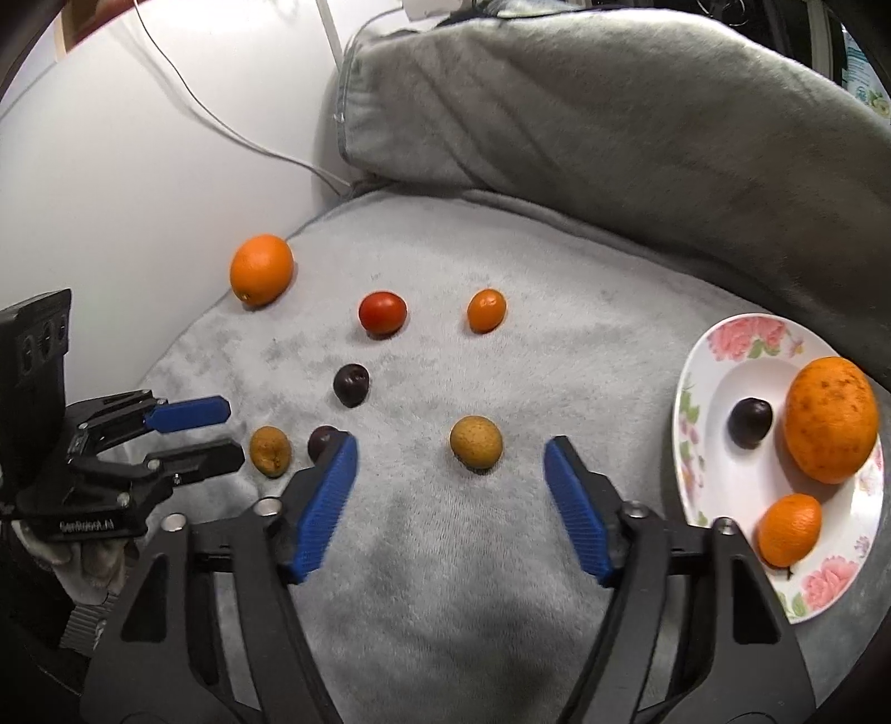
Splitting the photo down the middle, which half would be safe to throw away if the smaller orange @ (261, 270) is needed, left or right? right
If a camera's view just spans the red tomato @ (382, 310), would the smaller orange @ (261, 270) at that same distance fit inside it too? no
If your backpack had only a little room left, which would be harder to squeeze in: the red tomato @ (382, 310) or the smaller orange @ (261, 270)? the smaller orange
